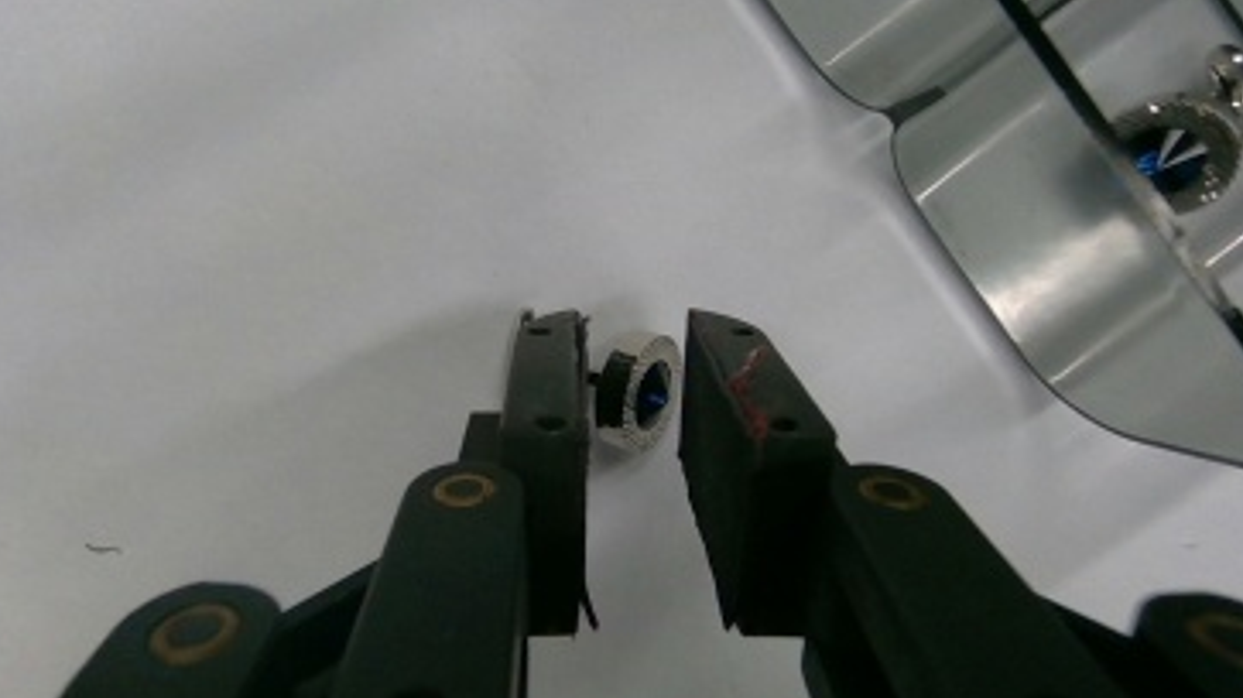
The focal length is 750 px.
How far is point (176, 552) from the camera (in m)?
0.12
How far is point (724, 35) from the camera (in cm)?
12.0
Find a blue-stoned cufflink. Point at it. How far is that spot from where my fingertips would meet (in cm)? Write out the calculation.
Where the fingertips would meet: pixel (625, 381), depth ≈ 11.4 cm
Blue-stoned cufflink: pixel (1183, 135), depth ≈ 10.8 cm
Forward = object depth - fingertip depth = 10.8 - 11.4 = -0.6 cm
Right of the fingertips ≈ 8.2 cm
Down from the fingertips ≈ -3.7 cm
Distance = √(forward² + right² + down²) = √((-0.6)² + 8.2² + (-3.7)²) = 9.0 cm
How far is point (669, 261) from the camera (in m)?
0.12
